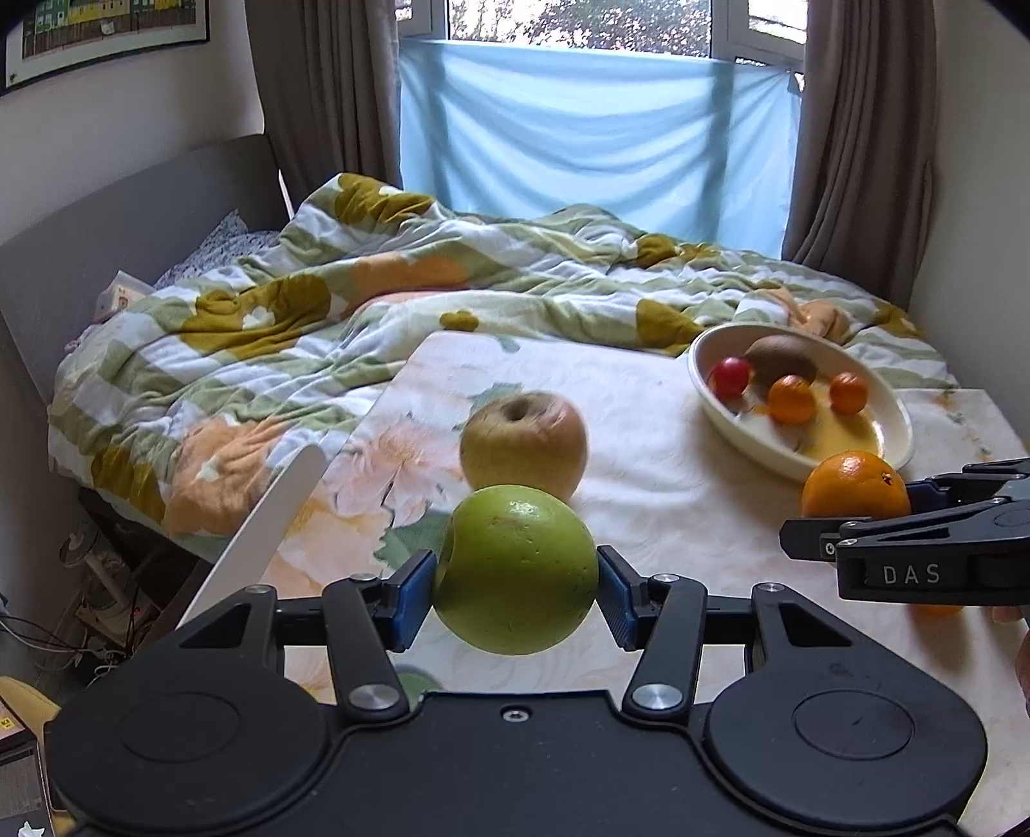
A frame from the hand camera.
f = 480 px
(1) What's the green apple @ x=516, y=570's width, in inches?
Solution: 1.7 inches
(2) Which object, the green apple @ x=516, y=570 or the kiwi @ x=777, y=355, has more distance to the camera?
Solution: the kiwi
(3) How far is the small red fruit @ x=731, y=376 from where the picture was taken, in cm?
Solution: 33.3 centimetres
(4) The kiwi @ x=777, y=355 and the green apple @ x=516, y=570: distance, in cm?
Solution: 31.4 centimetres
